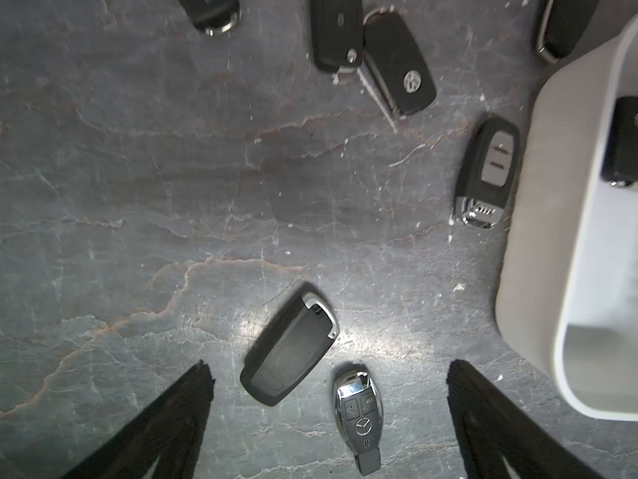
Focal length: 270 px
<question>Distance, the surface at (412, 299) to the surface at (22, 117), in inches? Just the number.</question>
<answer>11</answer>
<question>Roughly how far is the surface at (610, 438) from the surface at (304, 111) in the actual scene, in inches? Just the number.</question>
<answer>16</answer>
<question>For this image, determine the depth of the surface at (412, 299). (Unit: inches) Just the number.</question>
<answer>8</answer>
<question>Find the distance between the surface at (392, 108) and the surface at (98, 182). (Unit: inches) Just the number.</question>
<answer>8</answer>
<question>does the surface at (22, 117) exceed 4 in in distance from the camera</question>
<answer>yes</answer>
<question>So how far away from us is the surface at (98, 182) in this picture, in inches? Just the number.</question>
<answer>7</answer>
